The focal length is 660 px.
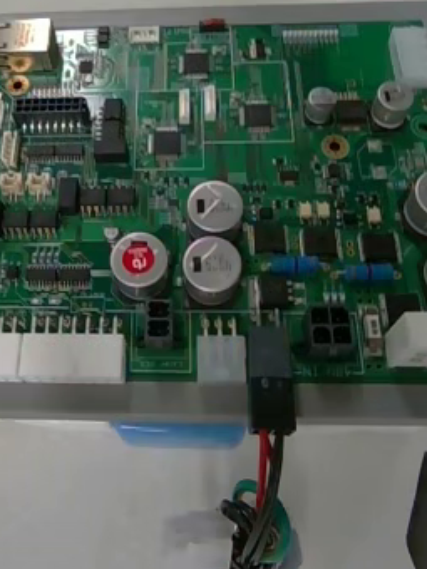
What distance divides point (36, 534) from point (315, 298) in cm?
20.9

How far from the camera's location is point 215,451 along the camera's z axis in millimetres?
355

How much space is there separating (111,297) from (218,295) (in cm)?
3.7

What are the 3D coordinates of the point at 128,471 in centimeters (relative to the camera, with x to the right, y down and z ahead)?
(-4.4, 9.4, 35.0)

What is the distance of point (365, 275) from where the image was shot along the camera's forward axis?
21.4 centimetres

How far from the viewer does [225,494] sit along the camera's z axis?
0.347 metres

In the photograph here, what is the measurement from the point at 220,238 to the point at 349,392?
0.059 meters

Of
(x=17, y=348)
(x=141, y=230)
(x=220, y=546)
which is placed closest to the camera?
(x=17, y=348)

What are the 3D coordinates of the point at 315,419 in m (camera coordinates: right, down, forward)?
(0.029, 0.038, 0.204)

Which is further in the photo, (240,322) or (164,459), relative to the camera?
(164,459)

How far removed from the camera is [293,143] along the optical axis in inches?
9.25

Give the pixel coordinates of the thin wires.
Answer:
[272,459]

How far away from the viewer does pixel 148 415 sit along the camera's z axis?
203 millimetres

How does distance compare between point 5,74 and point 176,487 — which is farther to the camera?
point 176,487

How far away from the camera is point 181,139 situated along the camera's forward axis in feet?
0.773

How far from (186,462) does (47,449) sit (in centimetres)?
7.3

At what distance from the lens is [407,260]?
22.0cm

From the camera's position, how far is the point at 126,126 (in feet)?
0.780
